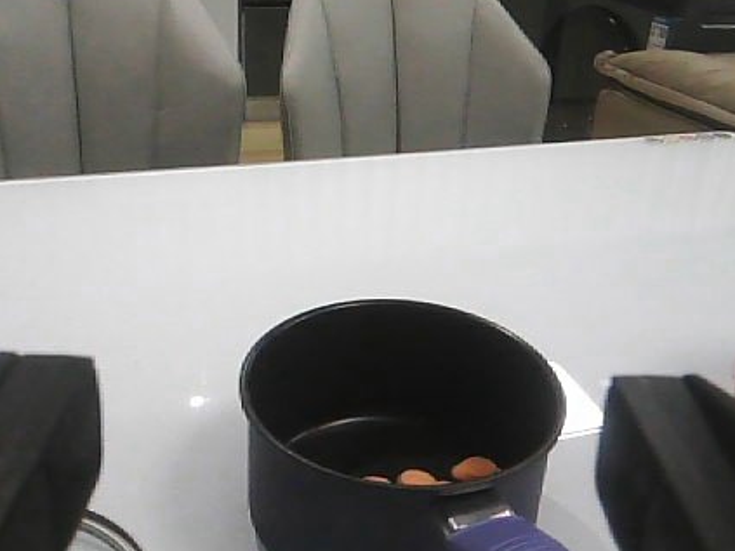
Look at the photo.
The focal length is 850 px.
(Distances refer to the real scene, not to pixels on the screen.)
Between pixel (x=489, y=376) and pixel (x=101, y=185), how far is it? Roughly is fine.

54 centimetres

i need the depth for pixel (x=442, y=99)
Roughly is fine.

148 centimetres

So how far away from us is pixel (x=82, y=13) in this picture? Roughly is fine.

130 centimetres

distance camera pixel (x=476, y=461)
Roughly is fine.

51 centimetres

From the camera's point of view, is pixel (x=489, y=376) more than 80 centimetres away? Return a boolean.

false

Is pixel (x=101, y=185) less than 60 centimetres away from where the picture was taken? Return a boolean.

false

